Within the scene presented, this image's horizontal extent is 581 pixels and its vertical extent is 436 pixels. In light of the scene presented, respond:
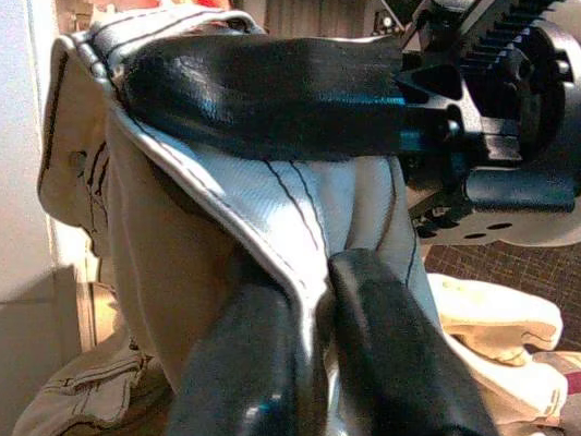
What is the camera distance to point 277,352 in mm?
61

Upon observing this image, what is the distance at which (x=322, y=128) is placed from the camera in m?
0.100

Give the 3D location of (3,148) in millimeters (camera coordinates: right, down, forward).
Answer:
(-186, -45, 279)

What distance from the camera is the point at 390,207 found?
11.3cm

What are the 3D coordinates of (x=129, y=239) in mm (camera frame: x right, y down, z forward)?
(-38, 5, 103)

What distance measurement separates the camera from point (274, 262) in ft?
0.252

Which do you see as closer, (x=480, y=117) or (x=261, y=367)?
(x=261, y=367)

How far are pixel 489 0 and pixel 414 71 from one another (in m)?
0.021

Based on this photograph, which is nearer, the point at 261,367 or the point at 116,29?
the point at 261,367

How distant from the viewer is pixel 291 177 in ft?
0.325

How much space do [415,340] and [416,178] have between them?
2.48 inches

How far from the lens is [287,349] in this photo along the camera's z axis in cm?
6.3

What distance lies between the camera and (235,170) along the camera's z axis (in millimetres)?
93

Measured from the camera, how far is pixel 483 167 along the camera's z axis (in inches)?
4.26

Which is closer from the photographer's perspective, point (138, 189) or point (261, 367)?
point (261, 367)

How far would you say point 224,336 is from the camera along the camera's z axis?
0.063 metres

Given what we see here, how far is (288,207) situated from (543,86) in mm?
72

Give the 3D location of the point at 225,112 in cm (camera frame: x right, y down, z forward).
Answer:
(-1.4, -2.2, 9.3)

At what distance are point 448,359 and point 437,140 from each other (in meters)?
0.063

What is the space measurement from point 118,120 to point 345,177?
0.053m
